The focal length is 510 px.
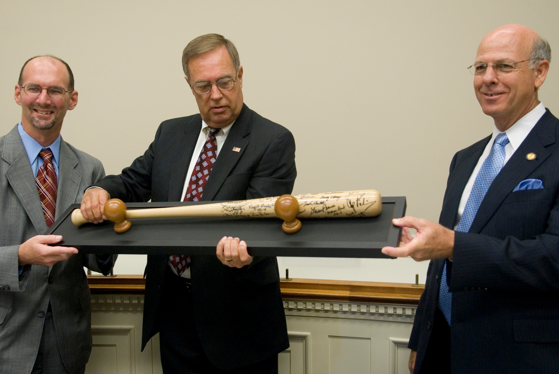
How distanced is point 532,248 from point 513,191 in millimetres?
199

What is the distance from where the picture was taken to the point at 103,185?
188 centimetres

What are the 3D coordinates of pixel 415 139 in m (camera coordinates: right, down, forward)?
(1.09, -0.38, 4.09)

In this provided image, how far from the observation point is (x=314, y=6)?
4.10 meters

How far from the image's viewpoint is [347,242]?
1346mm

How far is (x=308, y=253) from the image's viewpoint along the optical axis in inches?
53.3

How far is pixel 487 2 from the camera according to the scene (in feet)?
12.6

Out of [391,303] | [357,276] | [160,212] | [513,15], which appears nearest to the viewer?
[160,212]

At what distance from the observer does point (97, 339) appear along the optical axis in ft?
7.77

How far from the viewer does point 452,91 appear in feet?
13.1

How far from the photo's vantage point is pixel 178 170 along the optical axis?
6.46ft

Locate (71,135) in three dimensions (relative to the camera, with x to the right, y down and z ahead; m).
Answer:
(-1.84, -0.45, 4.45)

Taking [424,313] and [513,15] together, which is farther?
[513,15]

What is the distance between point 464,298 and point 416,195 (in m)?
2.64

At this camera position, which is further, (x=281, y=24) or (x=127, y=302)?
(x=281, y=24)

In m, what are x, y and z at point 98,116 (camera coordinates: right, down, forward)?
(-1.58, -0.62, 4.40)

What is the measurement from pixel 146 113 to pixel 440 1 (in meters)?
2.55

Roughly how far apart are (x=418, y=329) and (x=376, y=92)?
2589 millimetres

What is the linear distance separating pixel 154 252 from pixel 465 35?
10.9ft

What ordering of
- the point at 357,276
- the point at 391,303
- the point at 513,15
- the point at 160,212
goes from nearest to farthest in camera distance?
the point at 160,212
the point at 391,303
the point at 357,276
the point at 513,15

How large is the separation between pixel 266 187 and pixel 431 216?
8.65ft

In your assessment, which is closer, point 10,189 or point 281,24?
point 10,189

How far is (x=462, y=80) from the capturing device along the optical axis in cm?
397
